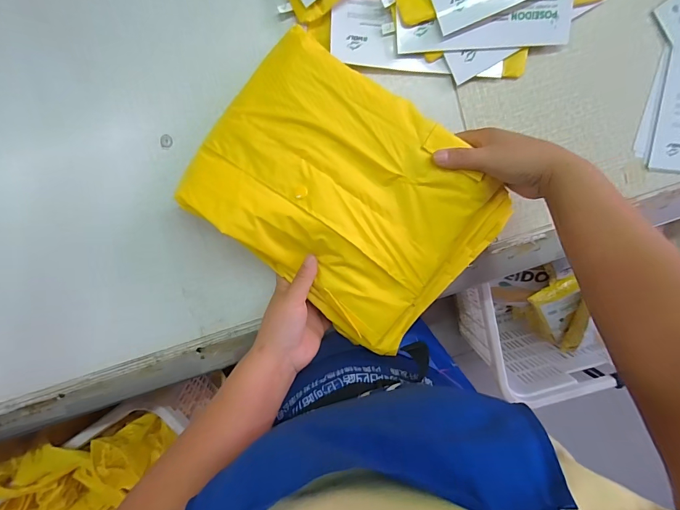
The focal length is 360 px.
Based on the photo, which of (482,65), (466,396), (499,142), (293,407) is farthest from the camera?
(482,65)

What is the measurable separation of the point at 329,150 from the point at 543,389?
1036 mm

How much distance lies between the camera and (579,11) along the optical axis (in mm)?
436

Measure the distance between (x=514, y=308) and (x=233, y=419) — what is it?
132.3 cm

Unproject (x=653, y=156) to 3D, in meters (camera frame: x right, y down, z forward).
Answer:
(0.407, -0.128, 0.479)

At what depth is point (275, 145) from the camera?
36.9cm

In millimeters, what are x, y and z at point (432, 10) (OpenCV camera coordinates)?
(102, -272, 401)

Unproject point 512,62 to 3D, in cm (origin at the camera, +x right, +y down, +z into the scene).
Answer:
(20.8, -23.4, 44.2)

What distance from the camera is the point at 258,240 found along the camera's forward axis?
36.7 cm

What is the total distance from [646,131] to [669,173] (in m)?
0.067

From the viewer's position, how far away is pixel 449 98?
44.1 centimetres

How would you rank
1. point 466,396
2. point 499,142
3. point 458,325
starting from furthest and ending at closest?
1. point 458,325
2. point 499,142
3. point 466,396

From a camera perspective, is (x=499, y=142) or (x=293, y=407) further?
(x=293, y=407)

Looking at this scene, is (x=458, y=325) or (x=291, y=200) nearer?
(x=291, y=200)

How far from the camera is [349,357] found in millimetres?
416

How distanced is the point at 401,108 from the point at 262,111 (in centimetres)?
14.3

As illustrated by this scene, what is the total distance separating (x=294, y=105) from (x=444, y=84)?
0.196m

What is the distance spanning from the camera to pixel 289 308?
36.7 centimetres

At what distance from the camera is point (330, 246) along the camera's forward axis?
368mm

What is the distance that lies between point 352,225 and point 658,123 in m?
0.431

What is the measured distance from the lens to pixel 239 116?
0.375 meters

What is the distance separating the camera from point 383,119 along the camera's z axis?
358mm

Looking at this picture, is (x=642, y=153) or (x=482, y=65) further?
(x=642, y=153)
